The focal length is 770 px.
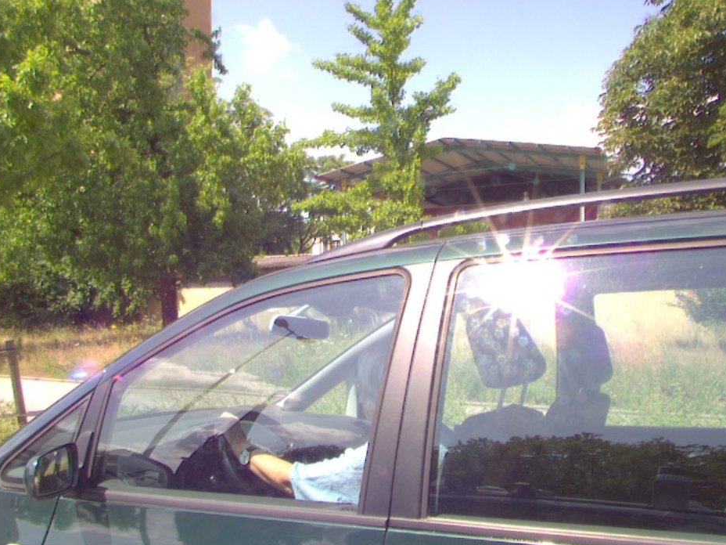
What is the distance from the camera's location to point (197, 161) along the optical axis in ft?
64.6

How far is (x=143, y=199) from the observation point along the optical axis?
62.7 ft

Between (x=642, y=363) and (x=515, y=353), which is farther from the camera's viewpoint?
(x=515, y=353)

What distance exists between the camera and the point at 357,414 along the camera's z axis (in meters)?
3.35

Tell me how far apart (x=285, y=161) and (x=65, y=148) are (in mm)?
9851

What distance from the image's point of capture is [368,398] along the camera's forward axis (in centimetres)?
338

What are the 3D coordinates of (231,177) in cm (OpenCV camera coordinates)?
(-342, -236, 1988)

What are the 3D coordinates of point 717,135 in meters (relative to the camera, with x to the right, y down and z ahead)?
(6.12, -2.26, 13.88)

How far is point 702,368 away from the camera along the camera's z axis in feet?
4.52

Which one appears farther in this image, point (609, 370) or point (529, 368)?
point (529, 368)

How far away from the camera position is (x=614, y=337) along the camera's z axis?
1.49m

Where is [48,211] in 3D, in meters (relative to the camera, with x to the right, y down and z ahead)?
(-8.27, -1.53, 19.87)

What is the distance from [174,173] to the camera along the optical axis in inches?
785

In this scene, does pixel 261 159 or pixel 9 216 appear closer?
pixel 9 216

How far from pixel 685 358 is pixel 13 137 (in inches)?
281

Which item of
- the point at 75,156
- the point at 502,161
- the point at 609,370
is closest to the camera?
the point at 609,370

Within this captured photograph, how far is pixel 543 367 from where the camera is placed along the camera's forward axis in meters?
1.57

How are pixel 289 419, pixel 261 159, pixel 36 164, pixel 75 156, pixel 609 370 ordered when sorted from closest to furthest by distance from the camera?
pixel 609 370
pixel 289 419
pixel 75 156
pixel 36 164
pixel 261 159

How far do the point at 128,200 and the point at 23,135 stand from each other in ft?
39.7

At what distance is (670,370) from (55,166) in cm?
811

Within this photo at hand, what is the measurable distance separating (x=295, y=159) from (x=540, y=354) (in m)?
16.5

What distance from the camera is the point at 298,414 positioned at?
11.3ft

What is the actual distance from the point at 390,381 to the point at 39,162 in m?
7.36
